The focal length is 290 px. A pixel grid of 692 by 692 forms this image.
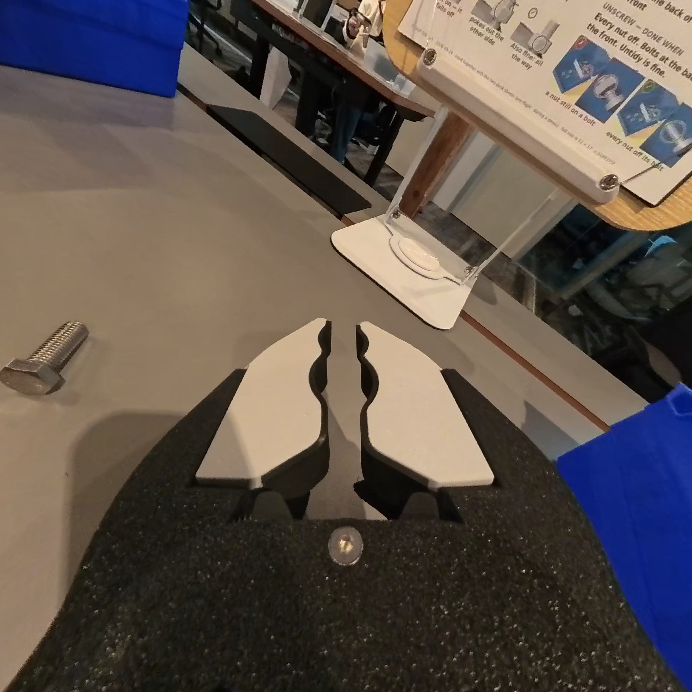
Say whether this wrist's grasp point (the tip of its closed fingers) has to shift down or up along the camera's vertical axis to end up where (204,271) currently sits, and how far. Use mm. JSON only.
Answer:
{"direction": "up", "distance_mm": 44}

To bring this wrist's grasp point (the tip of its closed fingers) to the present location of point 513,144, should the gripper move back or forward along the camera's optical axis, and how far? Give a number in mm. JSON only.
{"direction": "forward", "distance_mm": 123}

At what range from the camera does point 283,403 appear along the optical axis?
8.1cm

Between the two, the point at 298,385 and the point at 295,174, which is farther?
the point at 295,174

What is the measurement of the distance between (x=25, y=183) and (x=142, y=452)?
0.669 feet

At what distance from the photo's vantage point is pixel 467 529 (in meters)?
0.051

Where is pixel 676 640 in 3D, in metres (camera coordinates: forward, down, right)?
(0.117, 0.119, 0.133)

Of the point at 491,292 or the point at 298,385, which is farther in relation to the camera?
the point at 491,292

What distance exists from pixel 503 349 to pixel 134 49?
1.699ft

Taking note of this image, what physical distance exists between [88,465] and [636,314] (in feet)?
10.282

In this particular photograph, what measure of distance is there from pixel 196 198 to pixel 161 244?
0.265 feet

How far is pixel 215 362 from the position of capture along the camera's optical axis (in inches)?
6.72

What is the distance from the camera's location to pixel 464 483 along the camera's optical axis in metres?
0.062

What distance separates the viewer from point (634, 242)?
8.818ft

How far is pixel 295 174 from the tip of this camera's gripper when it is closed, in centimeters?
33.7

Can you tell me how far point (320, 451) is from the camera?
0.070 meters

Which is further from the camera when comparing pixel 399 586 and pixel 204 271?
pixel 204 271

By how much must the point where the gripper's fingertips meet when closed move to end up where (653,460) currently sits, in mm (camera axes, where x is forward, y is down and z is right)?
(33, 79, 187)

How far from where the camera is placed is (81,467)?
0.117 m

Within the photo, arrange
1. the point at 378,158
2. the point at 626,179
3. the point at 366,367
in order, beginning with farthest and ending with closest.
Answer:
the point at 378,158
the point at 626,179
the point at 366,367

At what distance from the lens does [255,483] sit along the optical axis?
0.062m

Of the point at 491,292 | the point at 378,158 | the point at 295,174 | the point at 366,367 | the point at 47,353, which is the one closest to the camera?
the point at 366,367

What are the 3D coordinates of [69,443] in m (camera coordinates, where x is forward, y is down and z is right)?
(0.120, 0.040, -0.114)

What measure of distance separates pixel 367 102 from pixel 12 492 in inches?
71.58

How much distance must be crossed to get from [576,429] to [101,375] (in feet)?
1.312

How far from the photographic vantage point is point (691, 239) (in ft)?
8.999

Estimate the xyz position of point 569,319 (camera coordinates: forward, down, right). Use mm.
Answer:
(2664, -243, 2052)
